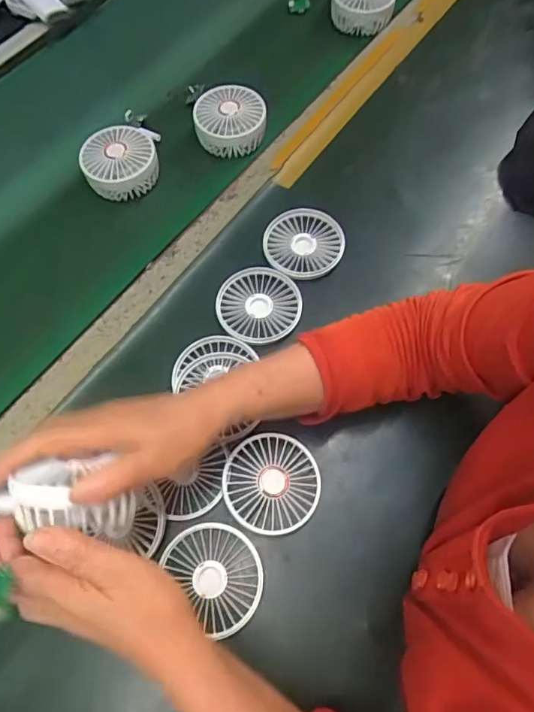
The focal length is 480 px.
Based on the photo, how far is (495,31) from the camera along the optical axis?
717 mm

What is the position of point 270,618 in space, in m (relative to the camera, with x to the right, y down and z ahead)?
(0.003, 0.218, 0.398)

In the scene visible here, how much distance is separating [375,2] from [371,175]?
30.8 cm

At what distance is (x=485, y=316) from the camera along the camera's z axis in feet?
1.160

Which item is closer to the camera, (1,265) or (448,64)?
(1,265)

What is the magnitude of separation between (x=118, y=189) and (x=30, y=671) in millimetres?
480

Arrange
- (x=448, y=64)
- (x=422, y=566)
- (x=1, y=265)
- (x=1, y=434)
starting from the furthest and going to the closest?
1. (x=448, y=64)
2. (x=1, y=265)
3. (x=1, y=434)
4. (x=422, y=566)

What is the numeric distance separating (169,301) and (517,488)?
36.4 cm

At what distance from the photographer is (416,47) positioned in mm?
704

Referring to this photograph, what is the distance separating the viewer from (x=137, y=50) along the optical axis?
0.955 metres

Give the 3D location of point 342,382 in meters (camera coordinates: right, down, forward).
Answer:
(0.064, 0.022, 0.405)

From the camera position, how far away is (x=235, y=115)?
1.912 ft

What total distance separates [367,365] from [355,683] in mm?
255

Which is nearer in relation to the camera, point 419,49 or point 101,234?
point 101,234

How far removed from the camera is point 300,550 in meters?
0.425

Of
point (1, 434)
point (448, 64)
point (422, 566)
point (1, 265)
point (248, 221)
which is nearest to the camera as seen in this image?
point (422, 566)

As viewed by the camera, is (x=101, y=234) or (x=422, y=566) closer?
(x=422, y=566)

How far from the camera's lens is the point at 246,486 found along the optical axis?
1.386 feet

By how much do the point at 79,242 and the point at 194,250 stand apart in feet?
0.635

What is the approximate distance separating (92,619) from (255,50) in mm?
800

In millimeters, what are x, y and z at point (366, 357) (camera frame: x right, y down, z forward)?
(83, 1, 403)

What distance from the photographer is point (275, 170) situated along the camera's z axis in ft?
1.931

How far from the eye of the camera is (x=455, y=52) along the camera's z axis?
0.705 meters
